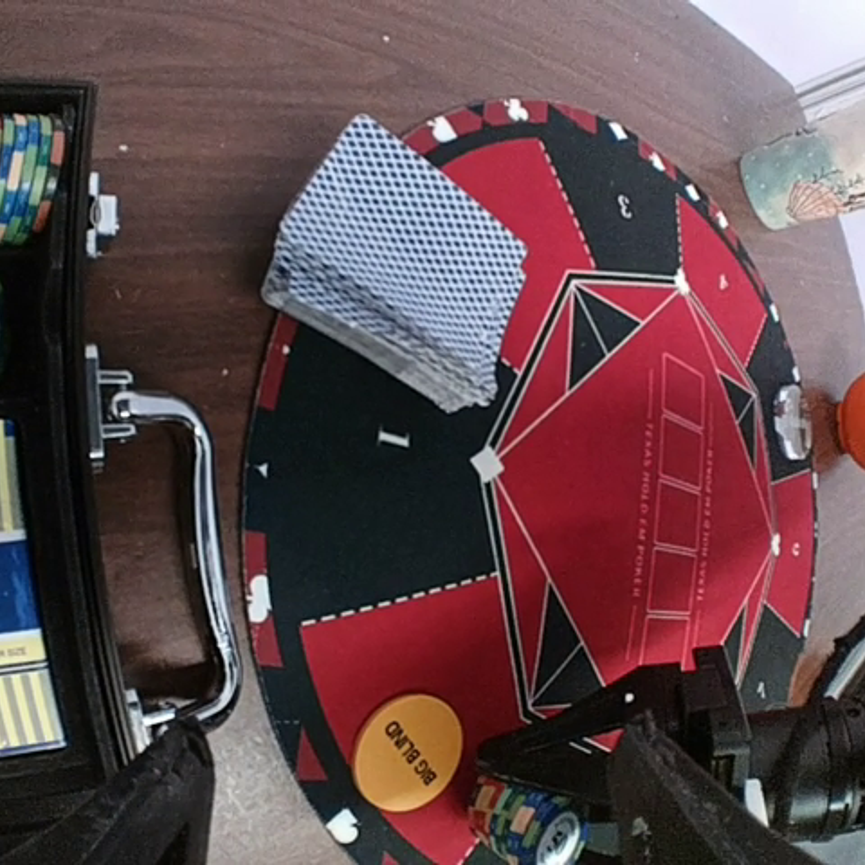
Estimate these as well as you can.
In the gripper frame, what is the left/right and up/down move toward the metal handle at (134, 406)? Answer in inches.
3.1 inches left, 1.2 inches up
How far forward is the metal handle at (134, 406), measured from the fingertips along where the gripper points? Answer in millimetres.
85 millimetres
